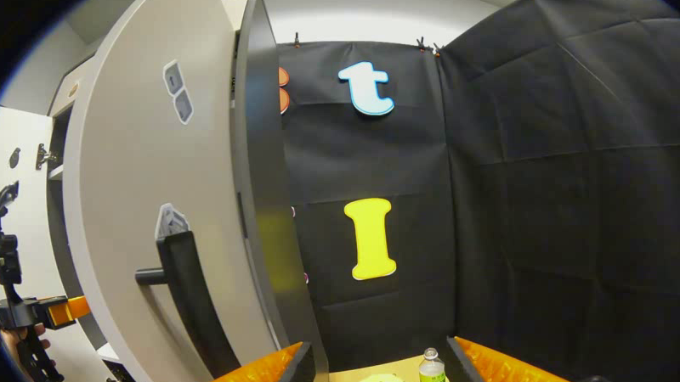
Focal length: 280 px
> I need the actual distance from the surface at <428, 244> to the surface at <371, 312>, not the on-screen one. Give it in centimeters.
Approximately 40.1 cm.
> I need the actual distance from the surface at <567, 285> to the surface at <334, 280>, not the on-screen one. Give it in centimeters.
Approximately 80.1 cm.
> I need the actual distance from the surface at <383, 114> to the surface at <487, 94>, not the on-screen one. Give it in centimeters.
Approximately 41.3 cm.
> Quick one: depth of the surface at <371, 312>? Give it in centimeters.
Approximately 98.5 cm.
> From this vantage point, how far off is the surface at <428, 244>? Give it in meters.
Approximately 1.055 m.
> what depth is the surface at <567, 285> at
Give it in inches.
Approximately 20.4 in.
